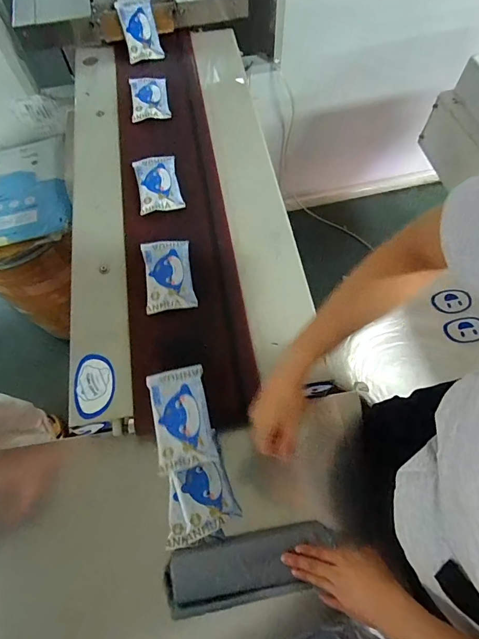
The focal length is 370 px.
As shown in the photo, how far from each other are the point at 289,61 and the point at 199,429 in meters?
1.131

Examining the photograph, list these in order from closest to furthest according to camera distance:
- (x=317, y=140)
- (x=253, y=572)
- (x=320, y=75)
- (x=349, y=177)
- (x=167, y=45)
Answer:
(x=253, y=572) → (x=167, y=45) → (x=320, y=75) → (x=317, y=140) → (x=349, y=177)

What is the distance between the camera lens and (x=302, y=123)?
137.9 centimetres

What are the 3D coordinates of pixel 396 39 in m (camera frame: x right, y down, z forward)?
(0.489, -0.869, 1.132)

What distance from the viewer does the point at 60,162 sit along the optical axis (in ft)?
3.584

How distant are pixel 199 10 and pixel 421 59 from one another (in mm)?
805

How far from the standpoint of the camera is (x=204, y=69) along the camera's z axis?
1.066m

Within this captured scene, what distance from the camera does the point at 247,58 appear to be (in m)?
1.093

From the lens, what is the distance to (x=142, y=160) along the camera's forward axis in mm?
776

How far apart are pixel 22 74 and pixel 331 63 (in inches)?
35.72

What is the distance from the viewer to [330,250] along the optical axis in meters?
1.607

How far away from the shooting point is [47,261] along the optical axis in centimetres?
111.8

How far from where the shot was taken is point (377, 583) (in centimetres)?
42.5

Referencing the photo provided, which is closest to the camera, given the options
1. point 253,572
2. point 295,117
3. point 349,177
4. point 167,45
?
point 253,572

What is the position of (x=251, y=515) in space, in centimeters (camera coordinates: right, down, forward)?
(3.1, 50.2, 96.0)

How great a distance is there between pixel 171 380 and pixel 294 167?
128.7 cm

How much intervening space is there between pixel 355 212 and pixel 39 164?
4.425ft

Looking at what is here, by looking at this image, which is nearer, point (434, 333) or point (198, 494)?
point (198, 494)

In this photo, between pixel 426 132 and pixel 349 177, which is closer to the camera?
pixel 426 132

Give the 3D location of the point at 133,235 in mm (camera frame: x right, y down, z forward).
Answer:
(-199, -157, 692)

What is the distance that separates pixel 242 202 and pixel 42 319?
94.3 centimetres

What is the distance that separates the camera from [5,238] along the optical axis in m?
1.001

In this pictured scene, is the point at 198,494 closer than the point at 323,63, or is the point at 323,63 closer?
the point at 198,494
